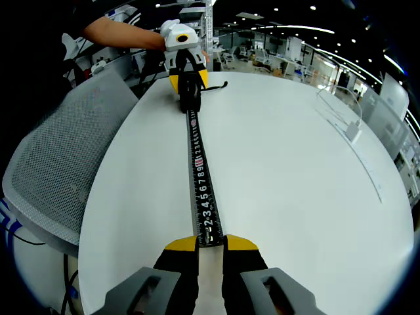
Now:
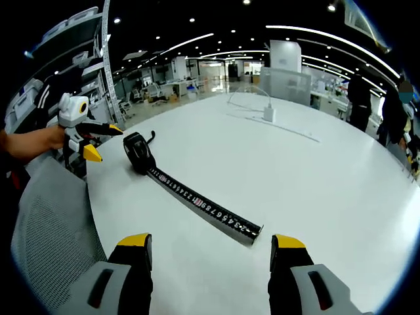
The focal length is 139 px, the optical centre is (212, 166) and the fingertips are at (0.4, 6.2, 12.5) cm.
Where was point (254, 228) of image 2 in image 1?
[218, 234]
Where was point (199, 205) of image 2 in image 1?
[197, 165]
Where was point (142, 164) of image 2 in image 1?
[186, 102]
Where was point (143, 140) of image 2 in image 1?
[199, 80]
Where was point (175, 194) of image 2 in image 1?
[189, 143]
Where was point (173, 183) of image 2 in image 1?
[197, 131]
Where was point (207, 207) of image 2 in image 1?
[200, 172]
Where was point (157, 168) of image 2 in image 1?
[197, 112]
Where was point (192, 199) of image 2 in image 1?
[197, 156]
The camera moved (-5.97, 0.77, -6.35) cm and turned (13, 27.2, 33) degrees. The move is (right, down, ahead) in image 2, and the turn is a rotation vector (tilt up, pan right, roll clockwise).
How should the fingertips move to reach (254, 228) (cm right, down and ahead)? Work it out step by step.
In image 1: (218, 234)
Lens distortion: small
With the camera's turn undone = (218, 234) rotated by (-13, -27.2, -33) degrees = (203, 282)
Parallax in y = 282 - 228 = 54 px
Pixels from centre = 282 - 166 = 116 px
Depth = (focal length * move down - pixels from centre * move ahead) / parallax = (139 * 0.77 - 116 * (-6.35)) / 54 = (107.03 - (-736.6)) / 54 = 843.63 / 54 = 15.6 cm
Right of the camera ~ 5.3 cm
Down from the camera ~ 7.7 cm
Offset = (right, down, depth) - fingertips = (5.3, 7.7, 15.6) - (0.4, 6.2, 12.5) = (4.9, 1.5, 3.1) cm
Between the fingers? no
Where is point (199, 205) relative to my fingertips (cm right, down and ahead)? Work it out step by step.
In image 1: (197, 165)
Lens distortion: small
With the camera's turn undone = (197, 165) rotated by (-13, -27.2, -33) degrees = (135, 231)
Parallax in x = 135 - 199 = -64 px
Pixels from centre = 135 - 212 = -77 px
Depth = (focal length * move right - pixels from centre * move ahead) / parallax = (139 * (-5.97) - (-77) * (-6.35)) / (-64) = (-829.83 - 488.95) / (-64) = -1318.78 / (-64) = 20.6 cm
Right of the camera = (x - centre x) * depth / focal length = (199 - 212) * 20.6 / 139 = -1.9 cm
Down from the camera = (y - centre y) * depth / focal length = (205 - 166) * 20.6 / 139 = 5.8 cm
Offset = (right, down, depth) - fingertips = (-1.9, 5.8, 20.6) - (0.4, 6.2, 12.5) = (-2.3, -0.4, 8.1) cm
Between the fingers? no
